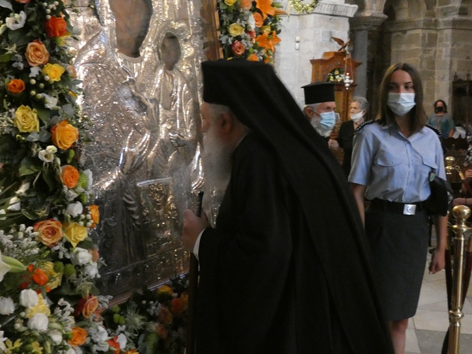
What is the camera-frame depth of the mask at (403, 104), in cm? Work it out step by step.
Edges: (387, 104), (415, 104)
True size across the view ≈ 12.7 cm
Size in the image = 415 - 387 = 28 px
Focal length ≈ 650 px
Distance = focal length * true size / size in the image = 650 * 12.7 / 28 = 294.8 cm
